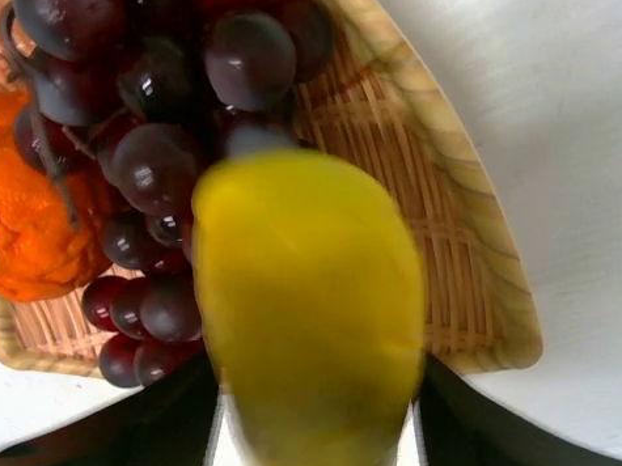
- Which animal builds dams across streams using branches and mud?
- The beaver
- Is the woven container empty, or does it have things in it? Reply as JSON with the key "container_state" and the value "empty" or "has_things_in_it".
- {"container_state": "has_things_in_it"}
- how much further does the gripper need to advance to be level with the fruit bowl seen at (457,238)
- Approx. 3.1 cm
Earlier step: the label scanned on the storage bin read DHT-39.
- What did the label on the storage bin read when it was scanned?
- The storage bin's label read DHT-39.
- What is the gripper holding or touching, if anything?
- A yellow, rounded object
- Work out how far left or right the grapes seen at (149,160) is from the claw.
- Left: 3.7 cm
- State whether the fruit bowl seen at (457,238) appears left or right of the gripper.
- Right
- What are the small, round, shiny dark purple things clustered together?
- Grapes
